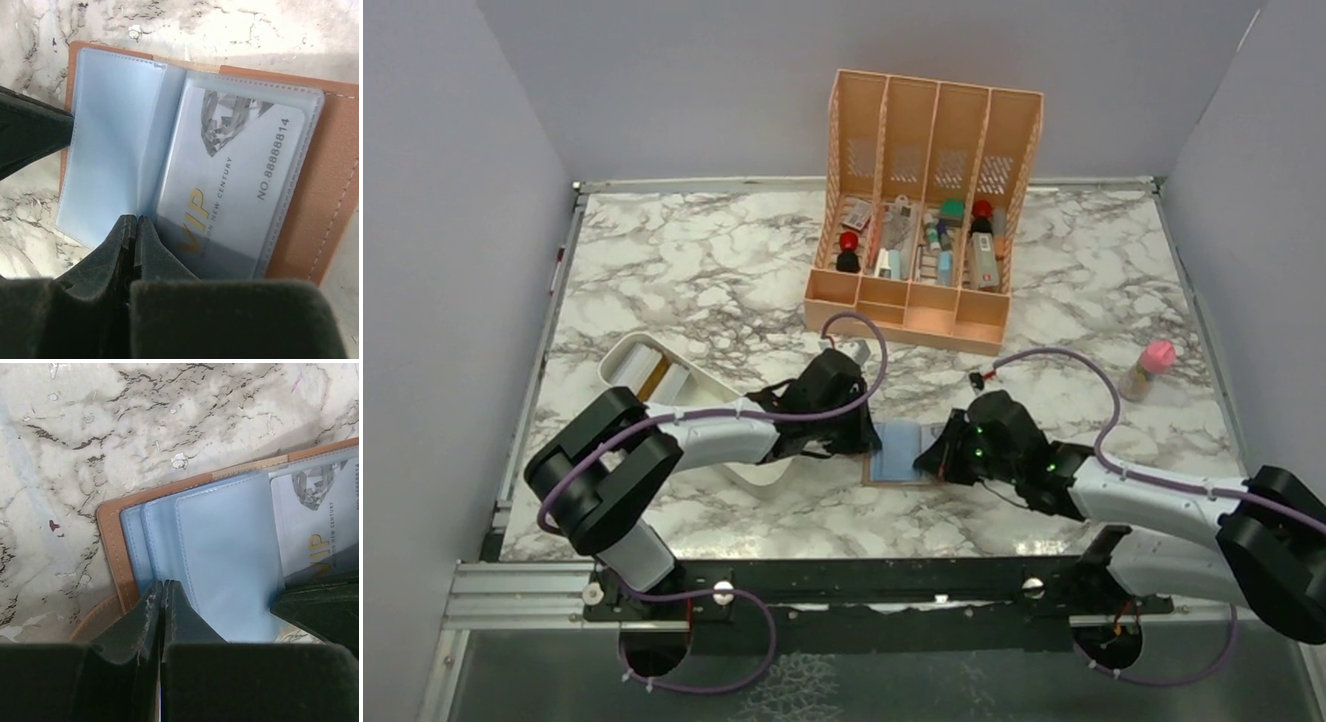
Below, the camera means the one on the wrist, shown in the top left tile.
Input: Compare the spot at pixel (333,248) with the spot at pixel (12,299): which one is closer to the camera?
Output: spot at pixel (12,299)
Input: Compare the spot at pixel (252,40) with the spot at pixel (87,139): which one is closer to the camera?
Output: spot at pixel (252,40)
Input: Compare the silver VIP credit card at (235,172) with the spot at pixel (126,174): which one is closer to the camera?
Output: silver VIP credit card at (235,172)
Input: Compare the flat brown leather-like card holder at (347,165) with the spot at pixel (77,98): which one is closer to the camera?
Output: flat brown leather-like card holder at (347,165)
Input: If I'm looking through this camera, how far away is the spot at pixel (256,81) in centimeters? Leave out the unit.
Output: 10.5
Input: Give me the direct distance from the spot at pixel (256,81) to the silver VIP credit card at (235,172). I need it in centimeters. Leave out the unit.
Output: 3.0
